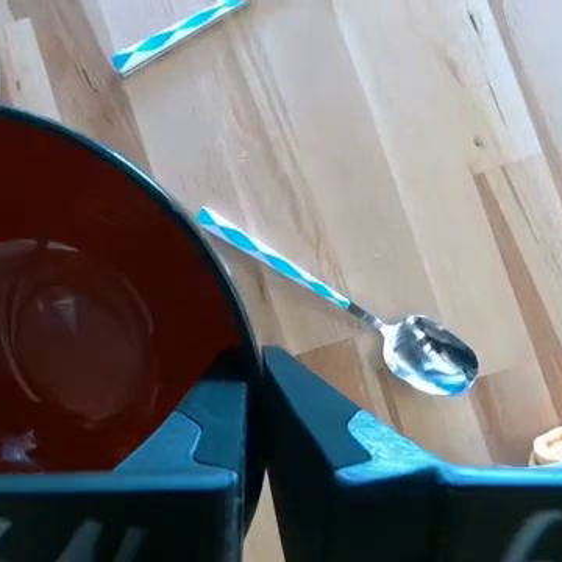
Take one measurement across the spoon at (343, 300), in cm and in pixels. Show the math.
True span ≈ 17.8 cm
Edge pixels: (203, 207), (470, 385)
Span in pixels = sqrt((470 - 203)^2 + (385 - 207)^2) = 321 px
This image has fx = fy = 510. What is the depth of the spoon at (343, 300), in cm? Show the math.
Depth = focal length * true span / span in pixels = 510 * 17.8 / 321 = 28.3 cm
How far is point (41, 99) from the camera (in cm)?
31.4
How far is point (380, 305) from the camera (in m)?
0.296
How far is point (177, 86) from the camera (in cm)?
31.0
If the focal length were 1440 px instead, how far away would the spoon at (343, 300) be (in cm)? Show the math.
Depth = focal length * true span / span in pixels = 1440 * 17.8 / 321 = 79.9 cm
